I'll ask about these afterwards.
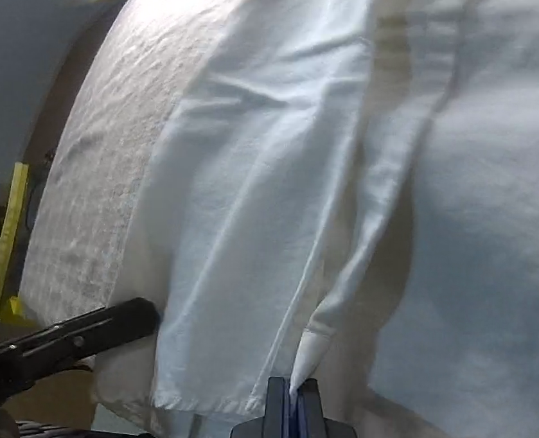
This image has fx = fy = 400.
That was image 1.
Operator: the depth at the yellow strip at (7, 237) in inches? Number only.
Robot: 26.4
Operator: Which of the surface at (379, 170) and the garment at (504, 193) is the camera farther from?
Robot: surface at (379, 170)
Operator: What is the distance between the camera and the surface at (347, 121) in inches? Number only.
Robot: 5.7
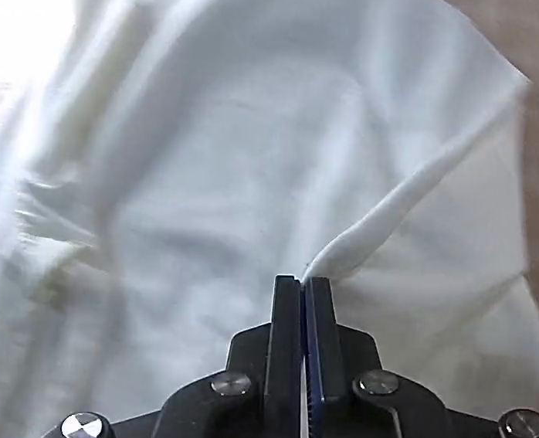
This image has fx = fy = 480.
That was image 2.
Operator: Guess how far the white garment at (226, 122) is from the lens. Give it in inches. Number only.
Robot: 10.5
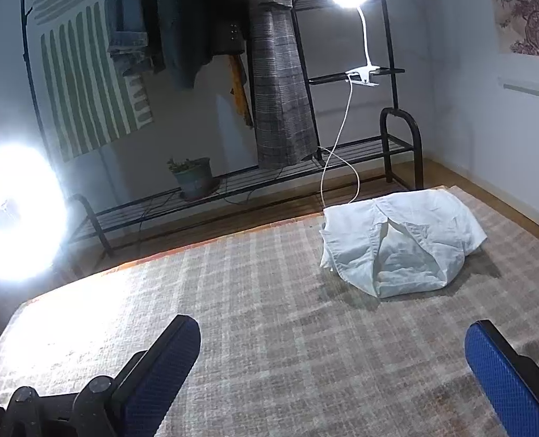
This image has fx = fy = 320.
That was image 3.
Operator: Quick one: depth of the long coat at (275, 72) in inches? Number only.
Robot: 36.2
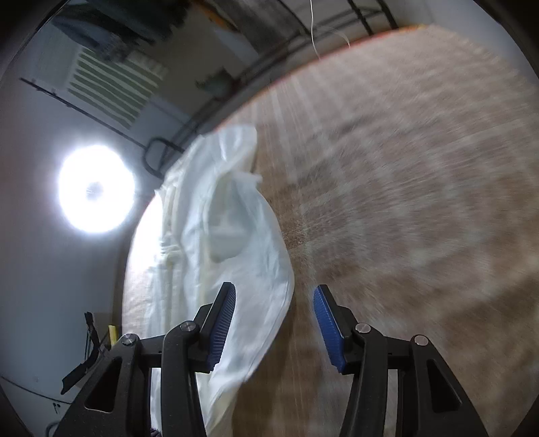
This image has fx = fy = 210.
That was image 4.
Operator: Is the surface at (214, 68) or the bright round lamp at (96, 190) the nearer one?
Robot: bright round lamp at (96, 190)
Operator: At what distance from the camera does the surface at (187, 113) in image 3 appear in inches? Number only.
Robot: 63.2
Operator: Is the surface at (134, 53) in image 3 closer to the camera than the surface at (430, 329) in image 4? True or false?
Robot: False
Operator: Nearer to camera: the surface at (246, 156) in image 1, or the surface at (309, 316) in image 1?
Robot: surface at (309, 316) in image 1
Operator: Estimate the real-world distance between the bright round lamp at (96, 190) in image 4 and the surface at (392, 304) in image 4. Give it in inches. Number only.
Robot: 33.1
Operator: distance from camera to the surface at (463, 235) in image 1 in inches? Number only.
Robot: 4.3
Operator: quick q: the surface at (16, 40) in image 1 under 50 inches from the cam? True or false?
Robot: False
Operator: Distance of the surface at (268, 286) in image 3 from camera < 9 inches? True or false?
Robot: False
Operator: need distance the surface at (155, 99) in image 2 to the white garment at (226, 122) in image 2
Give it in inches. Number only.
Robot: 2.0
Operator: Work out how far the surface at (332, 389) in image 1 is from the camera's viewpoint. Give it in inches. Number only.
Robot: 5.0
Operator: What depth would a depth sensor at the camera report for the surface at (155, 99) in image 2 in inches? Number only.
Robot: 11.1
